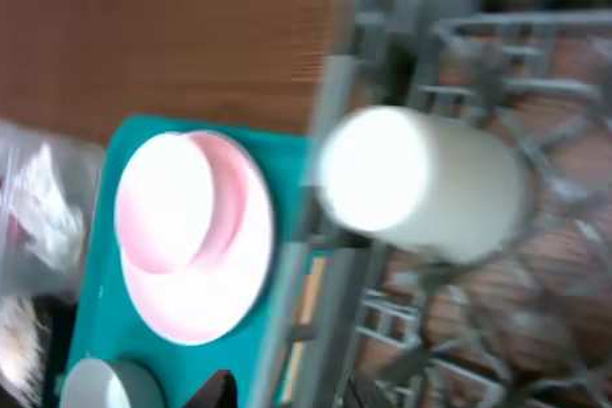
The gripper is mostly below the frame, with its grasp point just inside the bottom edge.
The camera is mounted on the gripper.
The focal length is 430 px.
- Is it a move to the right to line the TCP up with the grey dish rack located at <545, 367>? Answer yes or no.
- yes
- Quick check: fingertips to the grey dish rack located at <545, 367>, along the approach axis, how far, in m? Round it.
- about 0.11 meters
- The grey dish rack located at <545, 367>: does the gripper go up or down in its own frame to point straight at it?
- down
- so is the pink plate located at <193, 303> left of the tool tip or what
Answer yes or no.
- yes
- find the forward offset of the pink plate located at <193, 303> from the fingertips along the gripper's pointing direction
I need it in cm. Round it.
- about 25 centimeters
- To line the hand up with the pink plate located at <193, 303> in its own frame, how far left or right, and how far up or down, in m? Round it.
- left 0.09 meters; down 0.14 meters
